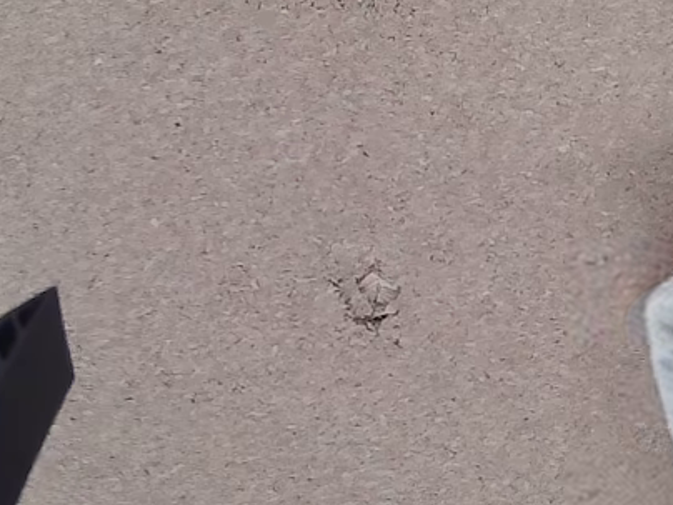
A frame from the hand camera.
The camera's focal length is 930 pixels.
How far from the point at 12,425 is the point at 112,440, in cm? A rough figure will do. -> Approx. 10 cm.
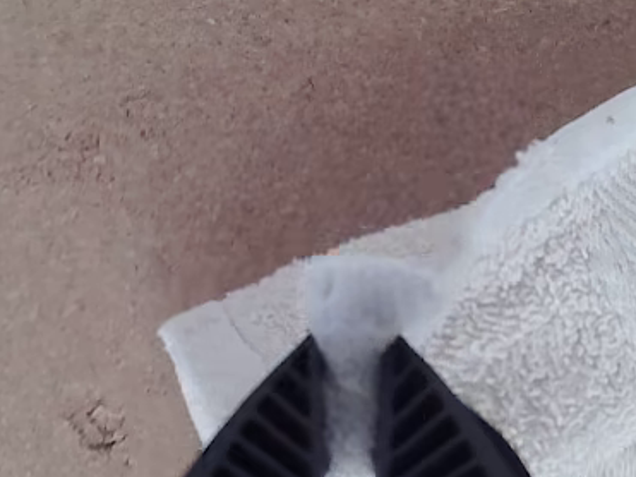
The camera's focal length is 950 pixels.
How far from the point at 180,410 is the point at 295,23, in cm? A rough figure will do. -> Approx. 10 cm.
